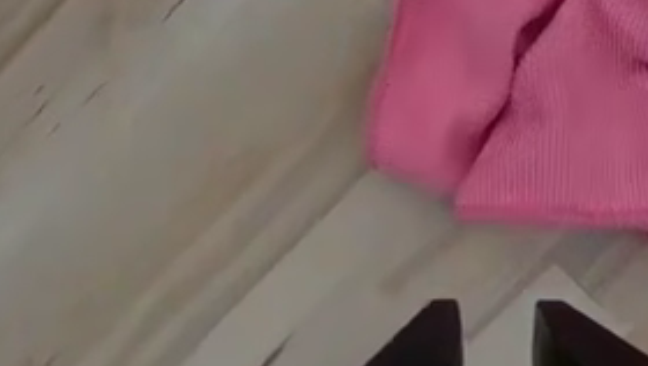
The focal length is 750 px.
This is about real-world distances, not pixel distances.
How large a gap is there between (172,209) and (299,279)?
0.05 meters

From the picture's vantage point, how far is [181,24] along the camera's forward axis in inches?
10.77

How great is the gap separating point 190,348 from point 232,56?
10.6cm

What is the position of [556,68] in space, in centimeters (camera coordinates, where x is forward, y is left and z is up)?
(23.4, -7.5, 3.7)

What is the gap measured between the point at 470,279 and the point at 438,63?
81 mm

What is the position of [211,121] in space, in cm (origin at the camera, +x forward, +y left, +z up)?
(27.5, 3.8, 2.1)

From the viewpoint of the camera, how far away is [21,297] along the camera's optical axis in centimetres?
28.3

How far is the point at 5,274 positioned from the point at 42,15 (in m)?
0.09

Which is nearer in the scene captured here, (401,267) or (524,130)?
(524,130)

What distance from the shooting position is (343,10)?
269mm

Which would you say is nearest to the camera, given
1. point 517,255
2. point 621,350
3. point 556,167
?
point 621,350

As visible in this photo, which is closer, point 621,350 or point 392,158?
point 621,350

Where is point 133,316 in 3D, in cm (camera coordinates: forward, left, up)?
(28.1, 6.7, -4.8)

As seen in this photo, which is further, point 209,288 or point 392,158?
point 209,288

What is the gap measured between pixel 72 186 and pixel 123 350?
0.202 feet

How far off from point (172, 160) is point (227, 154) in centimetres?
2.0

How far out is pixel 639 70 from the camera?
0.770 feet

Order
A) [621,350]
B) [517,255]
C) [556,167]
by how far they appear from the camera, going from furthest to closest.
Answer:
[517,255] → [556,167] → [621,350]

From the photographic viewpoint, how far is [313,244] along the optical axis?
27.5 centimetres

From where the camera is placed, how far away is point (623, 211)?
0.23 m

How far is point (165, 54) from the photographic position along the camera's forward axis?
0.28 metres

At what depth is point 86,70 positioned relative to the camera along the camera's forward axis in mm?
277

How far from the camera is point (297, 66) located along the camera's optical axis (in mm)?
271
